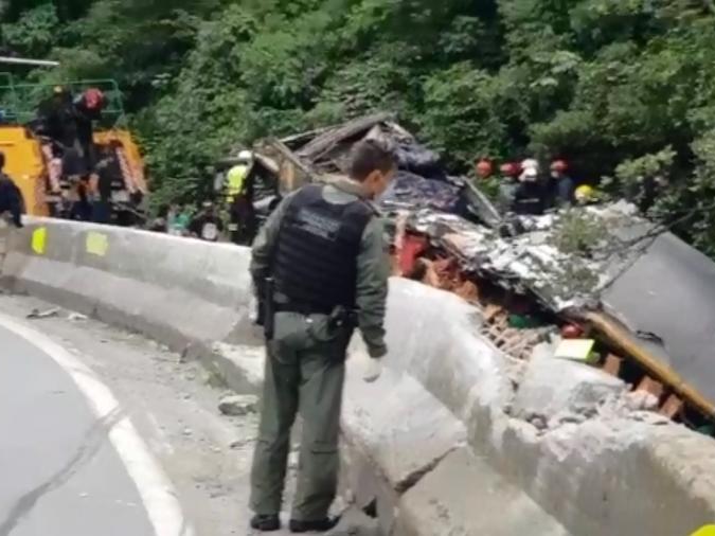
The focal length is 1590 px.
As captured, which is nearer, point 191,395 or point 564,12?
point 191,395

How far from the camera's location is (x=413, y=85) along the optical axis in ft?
78.8

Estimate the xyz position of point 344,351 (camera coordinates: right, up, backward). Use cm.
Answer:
(-6, -38, -729)

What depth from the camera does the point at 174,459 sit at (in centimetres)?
913

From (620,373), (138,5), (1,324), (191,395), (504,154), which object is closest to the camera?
(620,373)

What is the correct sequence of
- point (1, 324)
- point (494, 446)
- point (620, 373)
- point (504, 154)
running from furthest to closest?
point (504, 154), point (1, 324), point (620, 373), point (494, 446)

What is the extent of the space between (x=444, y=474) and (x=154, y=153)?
23032mm

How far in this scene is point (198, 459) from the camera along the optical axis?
361 inches

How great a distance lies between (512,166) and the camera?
19737mm

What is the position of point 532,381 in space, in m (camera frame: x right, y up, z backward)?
(0.72, -0.47, -6.55)

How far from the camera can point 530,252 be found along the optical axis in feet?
34.3

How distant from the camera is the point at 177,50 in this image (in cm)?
3199

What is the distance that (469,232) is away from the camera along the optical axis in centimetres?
1257

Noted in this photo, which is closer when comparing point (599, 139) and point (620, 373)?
point (620, 373)

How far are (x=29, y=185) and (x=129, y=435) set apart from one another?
599 inches

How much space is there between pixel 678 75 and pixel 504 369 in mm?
9324

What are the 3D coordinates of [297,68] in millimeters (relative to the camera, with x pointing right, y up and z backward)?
(-1002, 3313, -26348)

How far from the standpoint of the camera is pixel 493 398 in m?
6.68

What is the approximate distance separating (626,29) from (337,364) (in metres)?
13.6

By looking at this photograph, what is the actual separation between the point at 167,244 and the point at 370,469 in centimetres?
655

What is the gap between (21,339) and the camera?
45.3ft

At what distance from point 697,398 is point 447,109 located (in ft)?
46.1

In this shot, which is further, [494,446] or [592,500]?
[494,446]
